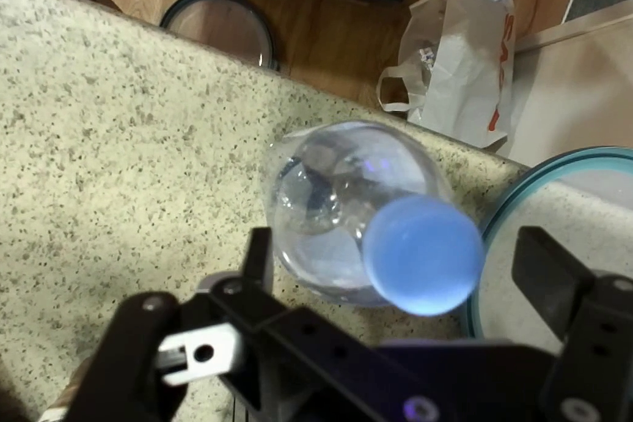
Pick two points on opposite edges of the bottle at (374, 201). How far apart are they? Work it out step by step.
Real size ≈ 7.5 cm
Edges: (359, 304), (386, 126)
Size in the image = √((386 − 359)² + (304 − 126)²) = 180 px
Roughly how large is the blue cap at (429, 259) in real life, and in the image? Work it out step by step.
Real size ≈ 3.4 cm
Edges: (370, 220), (473, 288)
Size in the image = √((473 − 370)² + (288 − 220)²) = 123 px
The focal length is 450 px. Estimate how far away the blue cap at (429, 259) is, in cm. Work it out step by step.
Depth = focal length × real size ÷ size in the image = 450 × 3.4 ÷ 123 = 12.4 cm
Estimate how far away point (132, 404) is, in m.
0.079
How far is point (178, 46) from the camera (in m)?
0.337
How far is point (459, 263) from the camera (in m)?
0.122
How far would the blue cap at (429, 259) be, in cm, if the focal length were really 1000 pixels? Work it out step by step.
Depth = focal length × real size ÷ size in the image = 1000 × 3.4 ÷ 123 = 27.6 cm
